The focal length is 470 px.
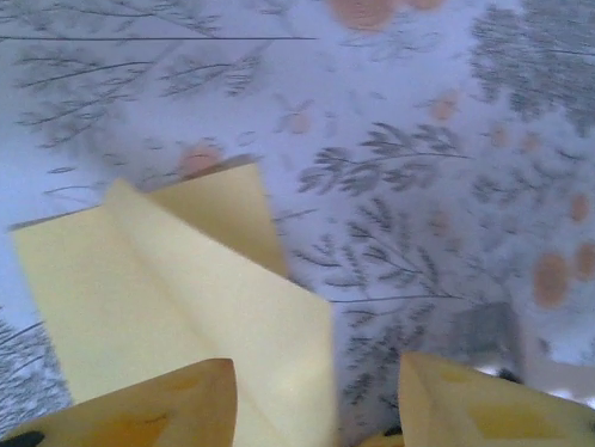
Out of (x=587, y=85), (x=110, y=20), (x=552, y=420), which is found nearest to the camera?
(x=552, y=420)

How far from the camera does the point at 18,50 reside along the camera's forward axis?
0.16 m

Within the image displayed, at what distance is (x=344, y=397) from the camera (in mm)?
235

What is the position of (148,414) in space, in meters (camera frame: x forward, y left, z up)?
(0.073, 0.023, -0.029)

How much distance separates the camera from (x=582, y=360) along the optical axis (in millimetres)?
325

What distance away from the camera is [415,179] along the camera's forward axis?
0.25 metres

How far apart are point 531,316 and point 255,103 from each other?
0.733ft

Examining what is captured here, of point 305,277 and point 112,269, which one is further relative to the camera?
point 305,277

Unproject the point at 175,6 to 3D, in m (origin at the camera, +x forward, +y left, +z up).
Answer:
(0.186, 0.050, 0.088)

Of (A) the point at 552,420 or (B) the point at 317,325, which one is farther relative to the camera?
(B) the point at 317,325

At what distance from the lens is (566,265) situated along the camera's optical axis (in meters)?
0.31

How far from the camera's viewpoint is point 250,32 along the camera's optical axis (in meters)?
0.20

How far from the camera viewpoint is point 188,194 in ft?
0.63

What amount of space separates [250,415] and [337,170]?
120mm

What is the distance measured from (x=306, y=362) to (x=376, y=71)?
0.483ft

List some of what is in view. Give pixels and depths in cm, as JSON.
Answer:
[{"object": "paper plane", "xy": [161, 292], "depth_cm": 19.1}]

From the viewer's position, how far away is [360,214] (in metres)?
0.23

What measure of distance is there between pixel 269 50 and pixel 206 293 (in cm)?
11.0
